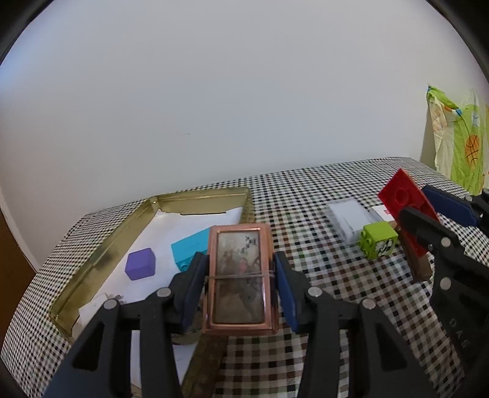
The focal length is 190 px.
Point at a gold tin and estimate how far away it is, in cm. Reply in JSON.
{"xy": [201, 196], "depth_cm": 32.0}
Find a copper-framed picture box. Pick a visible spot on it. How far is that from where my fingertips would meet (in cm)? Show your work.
Where the fingertips would meet: at (241, 259), depth ~ 13.1 cm
Copper-framed picture box: at (240, 275), depth ~ 10.0 cm
Ahead = object depth - fingertip depth = 10.0 - 13.1 = -3.1 cm
Right of the fingertips ~ 0.0 cm
Down from the fingertips ~ 0.1 cm
Distance = sqrt(ahead**2 + right**2 + down**2) = sqrt((-3.1)**2 + 0.0**2 + 0.1**2) = 3.1 cm
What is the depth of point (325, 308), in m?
0.065
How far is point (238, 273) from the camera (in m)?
0.101
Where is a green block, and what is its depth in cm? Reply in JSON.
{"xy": [379, 240], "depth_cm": 16.1}
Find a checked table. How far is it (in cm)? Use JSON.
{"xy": [305, 190], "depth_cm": 36.6}
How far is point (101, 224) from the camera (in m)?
0.408
